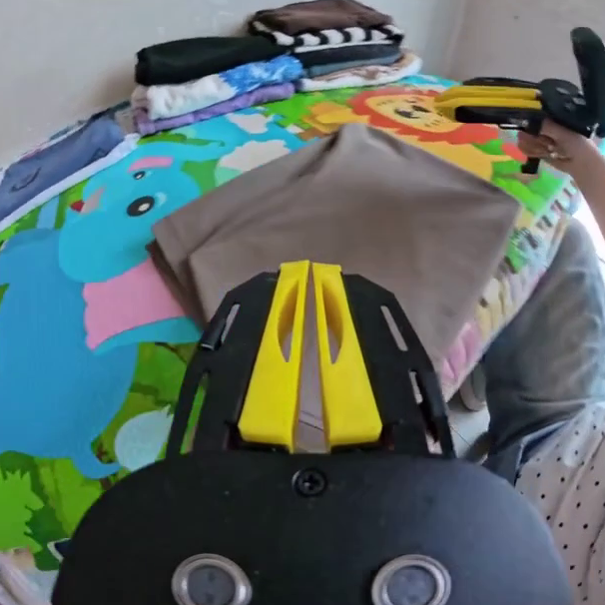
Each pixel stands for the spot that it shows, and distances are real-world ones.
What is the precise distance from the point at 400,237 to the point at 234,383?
31.7 centimetres

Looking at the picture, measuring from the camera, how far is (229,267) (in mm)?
326

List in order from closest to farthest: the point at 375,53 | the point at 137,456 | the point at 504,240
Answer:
the point at 137,456 < the point at 504,240 < the point at 375,53

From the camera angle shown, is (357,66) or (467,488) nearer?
(467,488)

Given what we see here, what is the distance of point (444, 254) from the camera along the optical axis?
0.321m

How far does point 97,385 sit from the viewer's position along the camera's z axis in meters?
0.254

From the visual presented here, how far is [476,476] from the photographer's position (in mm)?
48

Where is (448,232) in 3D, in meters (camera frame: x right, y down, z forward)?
(0.198, -0.091, 0.338)

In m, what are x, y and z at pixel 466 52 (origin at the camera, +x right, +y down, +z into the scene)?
(1.094, -1.627, 1.167)

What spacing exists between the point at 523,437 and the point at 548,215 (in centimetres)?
43.4

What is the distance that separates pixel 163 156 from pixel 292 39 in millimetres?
486

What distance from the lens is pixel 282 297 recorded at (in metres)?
0.101

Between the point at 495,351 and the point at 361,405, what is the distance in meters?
0.666

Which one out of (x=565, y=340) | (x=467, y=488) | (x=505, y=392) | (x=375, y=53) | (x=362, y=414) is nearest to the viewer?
(x=467, y=488)

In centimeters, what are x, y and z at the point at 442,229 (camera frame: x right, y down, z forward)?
(19.0, -9.5, 34.1)

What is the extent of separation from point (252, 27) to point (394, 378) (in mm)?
1167

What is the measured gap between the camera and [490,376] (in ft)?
1.886

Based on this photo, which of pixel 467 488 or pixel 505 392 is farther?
pixel 505 392

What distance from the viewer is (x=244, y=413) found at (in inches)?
2.74

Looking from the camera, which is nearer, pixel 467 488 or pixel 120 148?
pixel 467 488

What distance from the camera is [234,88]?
547 mm

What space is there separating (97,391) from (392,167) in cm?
52.1

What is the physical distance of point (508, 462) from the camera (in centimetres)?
38.9
